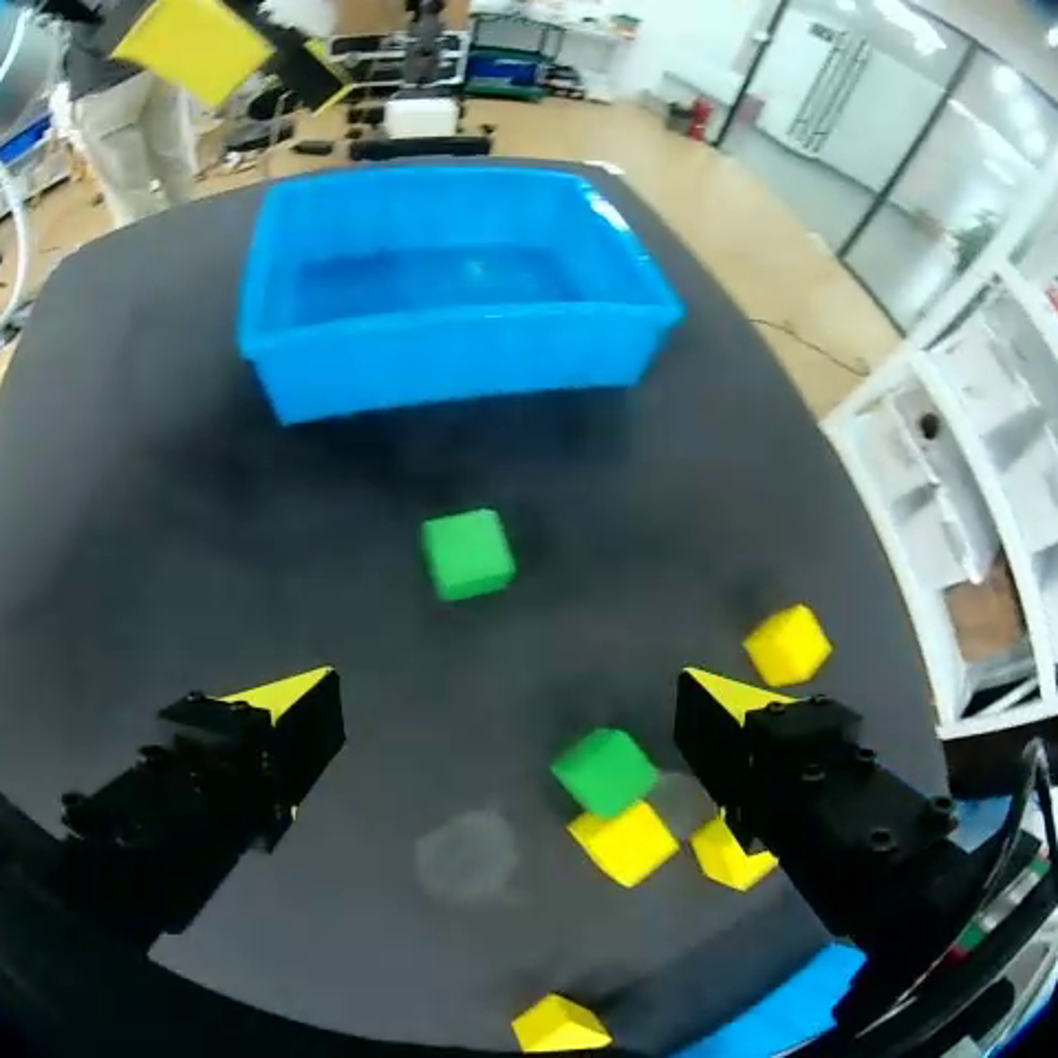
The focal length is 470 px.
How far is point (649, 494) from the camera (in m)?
0.252
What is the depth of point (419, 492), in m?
0.229
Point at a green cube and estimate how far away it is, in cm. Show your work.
Location: (466, 552)
Opposite edges: (427, 567), (508, 543)
Size in the image = sqrt((508 - 427)**2 + (567 - 543)**2) = 84 px
Real size ~ 3.5 cm
Distance = focal length * real size / size in the image = 470 * 3.5 / 84 = 19.6 cm
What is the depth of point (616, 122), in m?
2.294
